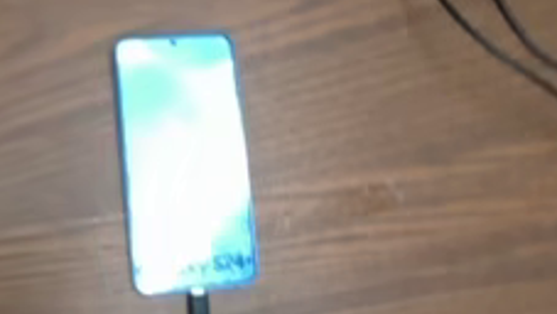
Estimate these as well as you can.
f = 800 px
the phone major axis length: 15.4cm
the phone camera range: 49.4cm
the phone grip opening: 7.5cm
